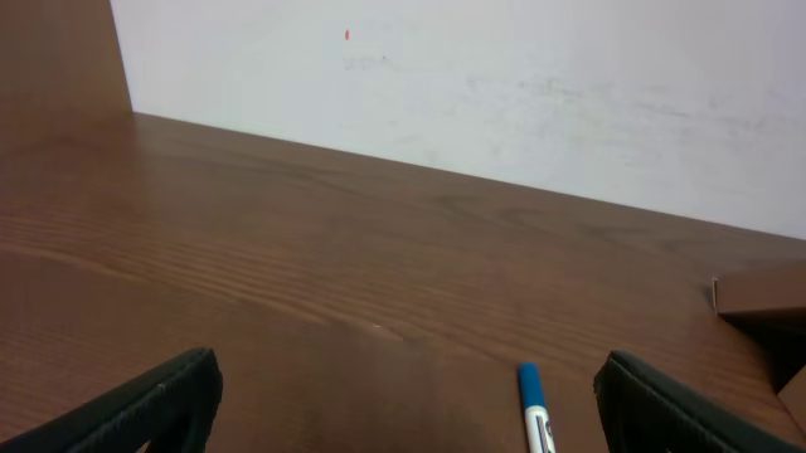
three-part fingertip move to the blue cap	3 inches right, 6 inches down, 5 inches forward
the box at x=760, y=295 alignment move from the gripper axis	13 inches right, 6 inches down
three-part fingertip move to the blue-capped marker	3 inches right, 6 inches down, 4 inches forward
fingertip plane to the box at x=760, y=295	9 inches
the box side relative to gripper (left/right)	right
